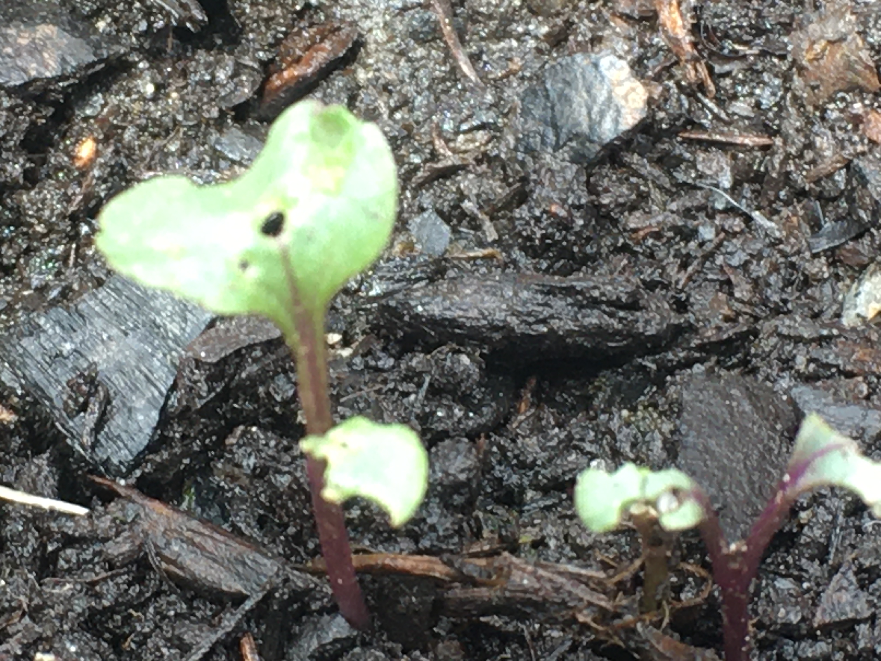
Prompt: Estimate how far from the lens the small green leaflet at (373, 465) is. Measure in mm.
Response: 96 mm.

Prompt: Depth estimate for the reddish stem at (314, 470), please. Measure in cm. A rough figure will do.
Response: 11 cm.

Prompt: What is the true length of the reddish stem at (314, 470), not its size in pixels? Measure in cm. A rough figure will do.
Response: 3 cm.

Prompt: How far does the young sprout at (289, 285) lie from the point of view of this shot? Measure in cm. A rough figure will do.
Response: 10 cm.

